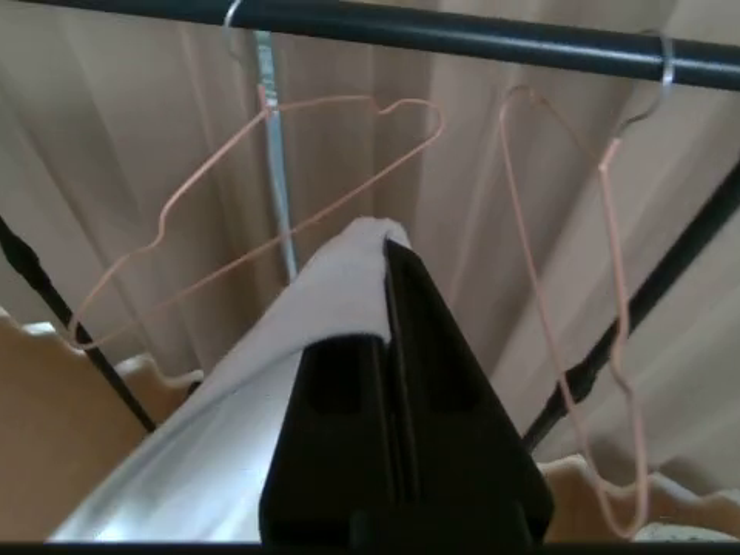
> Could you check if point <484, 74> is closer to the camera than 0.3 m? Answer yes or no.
no
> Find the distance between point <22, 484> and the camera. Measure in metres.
1.225 m
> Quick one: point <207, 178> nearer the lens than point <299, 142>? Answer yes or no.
no
